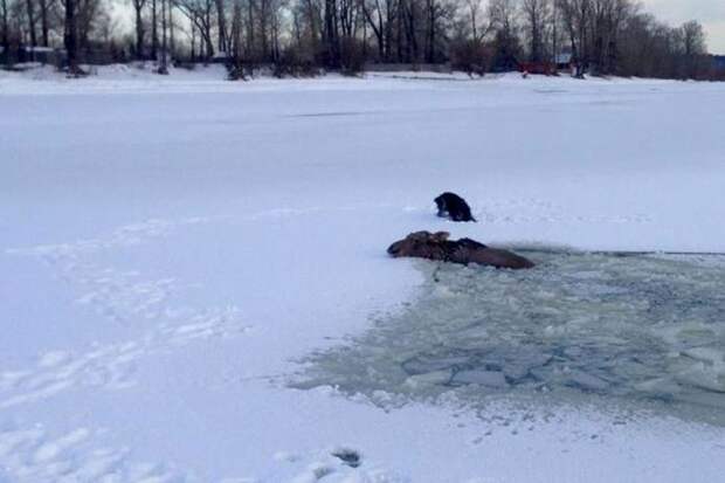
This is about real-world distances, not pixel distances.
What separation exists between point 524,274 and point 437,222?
2895mm

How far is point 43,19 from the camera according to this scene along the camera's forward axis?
4994cm

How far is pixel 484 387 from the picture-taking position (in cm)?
546

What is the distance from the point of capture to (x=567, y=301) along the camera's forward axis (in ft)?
24.1

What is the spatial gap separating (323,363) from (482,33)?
7234 cm

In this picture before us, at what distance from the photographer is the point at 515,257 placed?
8578mm

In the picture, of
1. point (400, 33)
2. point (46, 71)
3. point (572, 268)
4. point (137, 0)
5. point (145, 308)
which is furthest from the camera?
point (400, 33)

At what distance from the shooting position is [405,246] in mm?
9109

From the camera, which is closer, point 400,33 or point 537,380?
point 537,380

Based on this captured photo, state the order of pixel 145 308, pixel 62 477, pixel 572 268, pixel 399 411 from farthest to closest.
pixel 572 268
pixel 145 308
pixel 399 411
pixel 62 477

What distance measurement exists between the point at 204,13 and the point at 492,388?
5802cm

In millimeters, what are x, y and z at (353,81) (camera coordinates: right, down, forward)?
(-371, -6786, 40906)

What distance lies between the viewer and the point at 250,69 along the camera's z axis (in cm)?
4247

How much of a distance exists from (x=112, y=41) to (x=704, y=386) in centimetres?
4909

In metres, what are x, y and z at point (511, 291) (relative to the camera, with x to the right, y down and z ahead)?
(1.18, 0.40, 7.63)

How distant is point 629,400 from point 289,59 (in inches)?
1605

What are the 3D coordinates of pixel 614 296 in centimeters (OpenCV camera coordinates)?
(194, 42, 745)

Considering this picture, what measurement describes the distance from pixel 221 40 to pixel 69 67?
77.6ft

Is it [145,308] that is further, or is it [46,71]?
[46,71]

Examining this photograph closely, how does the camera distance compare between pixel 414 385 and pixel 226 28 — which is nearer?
pixel 414 385

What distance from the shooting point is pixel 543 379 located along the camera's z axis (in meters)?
5.58

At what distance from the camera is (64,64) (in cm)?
3697

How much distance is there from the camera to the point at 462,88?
42.3 meters
